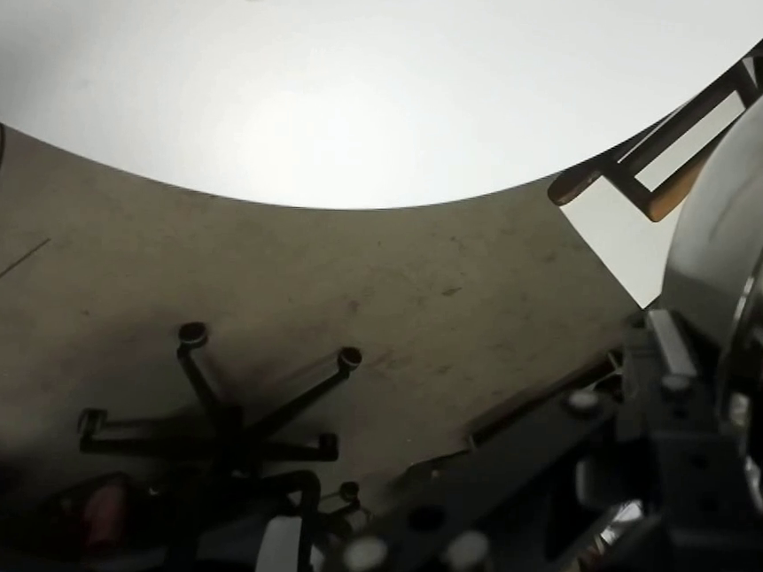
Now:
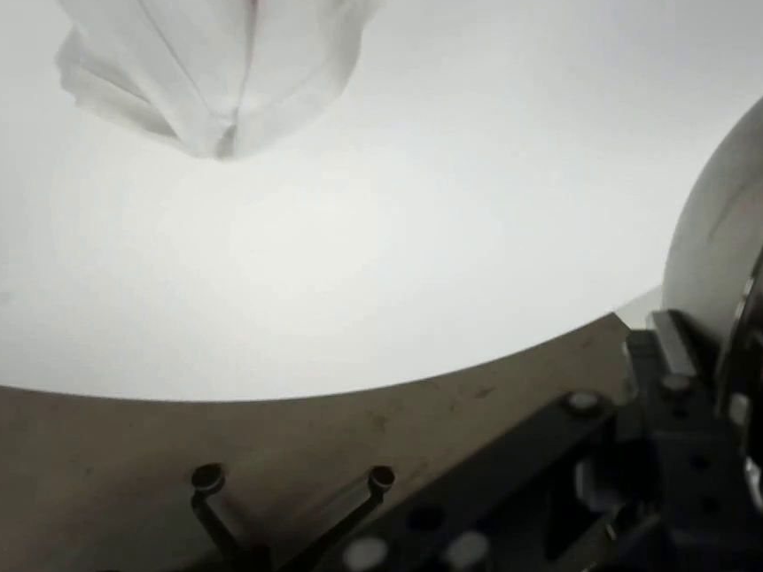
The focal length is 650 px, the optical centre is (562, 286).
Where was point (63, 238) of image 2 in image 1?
[128, 43]
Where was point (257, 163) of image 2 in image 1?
[270, 6]
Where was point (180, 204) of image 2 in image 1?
[212, 30]
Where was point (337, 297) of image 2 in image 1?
[321, 125]
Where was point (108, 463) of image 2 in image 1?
[104, 308]
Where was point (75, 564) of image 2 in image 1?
[68, 398]
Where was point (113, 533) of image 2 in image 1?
[104, 374]
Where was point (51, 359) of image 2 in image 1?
[110, 137]
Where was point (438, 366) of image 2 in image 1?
[396, 199]
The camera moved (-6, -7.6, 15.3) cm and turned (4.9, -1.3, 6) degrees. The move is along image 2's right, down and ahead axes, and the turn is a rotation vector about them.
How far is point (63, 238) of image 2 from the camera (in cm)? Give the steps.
In image 1: (128, 43)
Lens distortion: small
Corrected for the turn = (128, 43) rotated by (-4.9, 1.3, -6) degrees = (140, 151)
Parallax in y = 151 - 238 = -87 px
Pixels from centre = 151 - 286 = -135 px
Depth = (focal length × move down - pixels from centre × move ahead) / parallax = (650 × (-7.6) - (-135) × 15.3) / (-87) = (-4940 - (-2065.5)) / (-87) = -2874.5 / (-87) = 33.0 cm
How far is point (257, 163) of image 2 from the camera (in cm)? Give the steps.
In image 1: (270, 6)
Lens distortion: small
Corrected for the turn = (270, 6) rotated by (-4.9, 1.3, -6) degrees = (272, 102)
Parallax in y = 102 - 163 = -61 px
Pixels from centre = 102 - 286 = -184 px
Depth = (focal length × move down - pixels from centre × move ahead) / parallax = (650 × (-7.6) - (-184) × 15.3) / (-61) = (-4940 - (-2815.2)) / (-61) = -2124.8 / (-61) = 34.8 cm
